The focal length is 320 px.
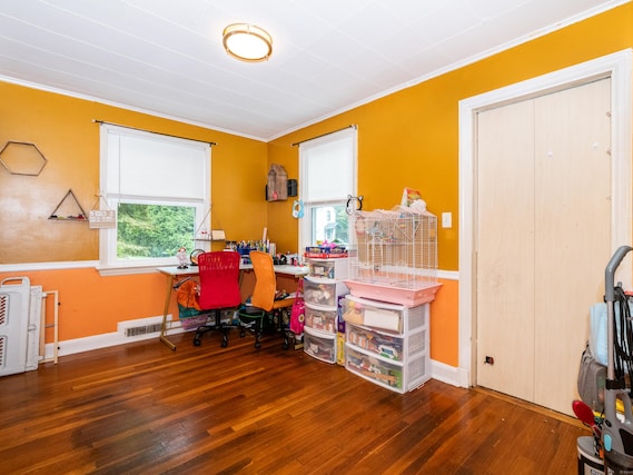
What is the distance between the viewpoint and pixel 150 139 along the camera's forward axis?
370 centimetres

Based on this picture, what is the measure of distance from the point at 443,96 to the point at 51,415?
12.4ft

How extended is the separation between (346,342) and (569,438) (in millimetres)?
1561

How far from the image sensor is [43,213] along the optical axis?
3.03m

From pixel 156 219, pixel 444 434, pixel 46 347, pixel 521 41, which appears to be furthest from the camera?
pixel 156 219

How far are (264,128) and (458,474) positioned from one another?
4044 millimetres

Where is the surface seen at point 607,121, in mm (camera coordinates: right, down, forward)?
(1809, -720, 2073)

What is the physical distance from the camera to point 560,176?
2256 millimetres

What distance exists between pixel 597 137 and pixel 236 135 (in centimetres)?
381

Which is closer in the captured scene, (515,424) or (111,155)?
(515,424)

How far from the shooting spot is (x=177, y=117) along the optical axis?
3868mm

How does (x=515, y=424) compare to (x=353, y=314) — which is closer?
(x=515, y=424)

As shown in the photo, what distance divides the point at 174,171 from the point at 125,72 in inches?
50.2

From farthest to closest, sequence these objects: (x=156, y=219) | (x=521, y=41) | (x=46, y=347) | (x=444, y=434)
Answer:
(x=156, y=219) > (x=46, y=347) > (x=521, y=41) > (x=444, y=434)

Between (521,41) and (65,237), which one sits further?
(65,237)

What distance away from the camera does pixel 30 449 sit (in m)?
1.74

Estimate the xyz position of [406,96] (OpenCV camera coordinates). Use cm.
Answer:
(84, -132, 304)

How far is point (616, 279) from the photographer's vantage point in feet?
6.49

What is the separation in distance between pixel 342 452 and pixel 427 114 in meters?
2.66

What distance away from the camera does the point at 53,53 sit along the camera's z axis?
8.14ft

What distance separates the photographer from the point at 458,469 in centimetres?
169

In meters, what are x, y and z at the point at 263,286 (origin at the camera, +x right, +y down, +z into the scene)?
(-0.56, 0.51, 3.33)

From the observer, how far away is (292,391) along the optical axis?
8.11 feet
